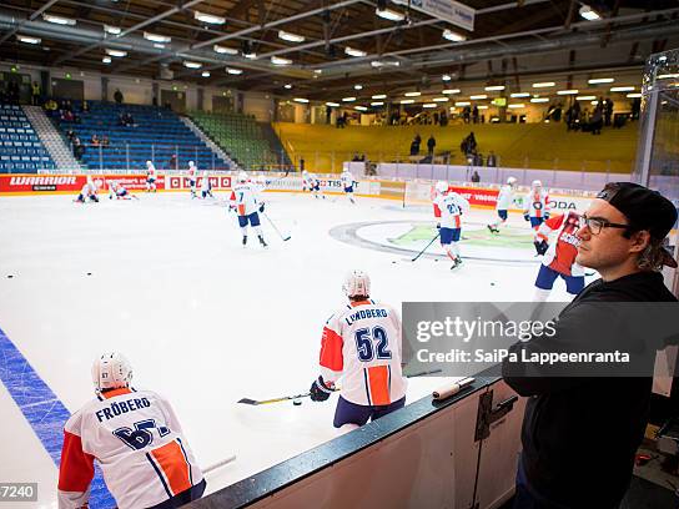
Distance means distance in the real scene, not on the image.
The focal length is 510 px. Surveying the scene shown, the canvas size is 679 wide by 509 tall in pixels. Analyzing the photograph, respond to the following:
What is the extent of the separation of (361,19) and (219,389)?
15985 millimetres

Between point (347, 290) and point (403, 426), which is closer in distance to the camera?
point (403, 426)

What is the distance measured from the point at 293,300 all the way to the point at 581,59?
2096 cm

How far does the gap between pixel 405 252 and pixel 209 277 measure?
4.08m

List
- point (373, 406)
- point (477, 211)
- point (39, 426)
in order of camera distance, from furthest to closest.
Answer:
1. point (477, 211)
2. point (39, 426)
3. point (373, 406)

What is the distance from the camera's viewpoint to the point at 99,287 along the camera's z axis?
673 cm

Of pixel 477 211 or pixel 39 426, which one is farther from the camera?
pixel 477 211

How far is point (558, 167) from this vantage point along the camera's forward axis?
19496 millimetres

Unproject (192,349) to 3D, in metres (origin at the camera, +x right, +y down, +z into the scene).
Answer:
(-1.35, 0.88, 4.67)

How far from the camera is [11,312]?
18.3ft

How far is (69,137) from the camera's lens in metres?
22.4

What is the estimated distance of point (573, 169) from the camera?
18984 mm

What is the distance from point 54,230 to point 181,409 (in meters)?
9.44

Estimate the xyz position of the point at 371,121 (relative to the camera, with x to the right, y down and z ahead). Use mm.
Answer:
(2451, -10266, 39283)

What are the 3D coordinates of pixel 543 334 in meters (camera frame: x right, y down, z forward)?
(0.46, 0.18, 1.15)

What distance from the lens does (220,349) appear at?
15.4 ft

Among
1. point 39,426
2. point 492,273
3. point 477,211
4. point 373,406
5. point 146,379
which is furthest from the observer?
point 477,211

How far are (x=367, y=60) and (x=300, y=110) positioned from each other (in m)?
17.0

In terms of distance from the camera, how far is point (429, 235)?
41.5ft

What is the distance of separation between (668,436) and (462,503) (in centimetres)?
115

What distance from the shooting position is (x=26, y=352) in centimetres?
450

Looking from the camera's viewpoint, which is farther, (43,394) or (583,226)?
(43,394)

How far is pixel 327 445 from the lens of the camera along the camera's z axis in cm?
140
